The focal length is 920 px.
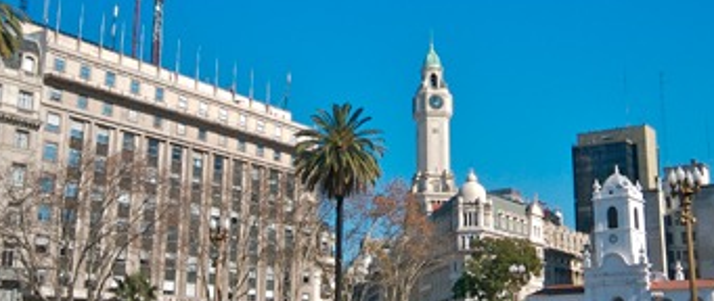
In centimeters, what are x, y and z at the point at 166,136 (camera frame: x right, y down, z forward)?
(-1517, -111, 7473)

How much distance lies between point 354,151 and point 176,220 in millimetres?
14091

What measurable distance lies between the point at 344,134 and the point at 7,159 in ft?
86.2

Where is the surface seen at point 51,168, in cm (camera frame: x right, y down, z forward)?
(-2076, 119, 6421)

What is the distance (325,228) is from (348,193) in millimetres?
11441

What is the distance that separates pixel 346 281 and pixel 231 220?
9914mm

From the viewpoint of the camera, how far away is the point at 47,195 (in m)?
44.6

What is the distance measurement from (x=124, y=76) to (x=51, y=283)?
19.1 m

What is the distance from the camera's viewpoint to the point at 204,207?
228ft

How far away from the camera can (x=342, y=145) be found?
47.2 m

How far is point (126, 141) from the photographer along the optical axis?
72256 millimetres

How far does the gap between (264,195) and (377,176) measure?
20006mm

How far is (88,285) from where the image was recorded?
42.2 metres

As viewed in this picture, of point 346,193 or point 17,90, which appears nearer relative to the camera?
point 346,193

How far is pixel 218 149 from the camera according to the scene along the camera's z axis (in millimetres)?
78435

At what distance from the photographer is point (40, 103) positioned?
6529 centimetres

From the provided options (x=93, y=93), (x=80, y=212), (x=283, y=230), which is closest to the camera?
(x=80, y=212)

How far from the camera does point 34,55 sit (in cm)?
6561

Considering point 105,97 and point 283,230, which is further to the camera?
point 105,97

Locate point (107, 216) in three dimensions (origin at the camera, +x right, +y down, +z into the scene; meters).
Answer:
(-12.52, 3.31, 47.42)

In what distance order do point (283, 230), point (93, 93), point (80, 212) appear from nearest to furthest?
point (80, 212), point (283, 230), point (93, 93)

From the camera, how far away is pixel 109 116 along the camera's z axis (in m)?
71.1
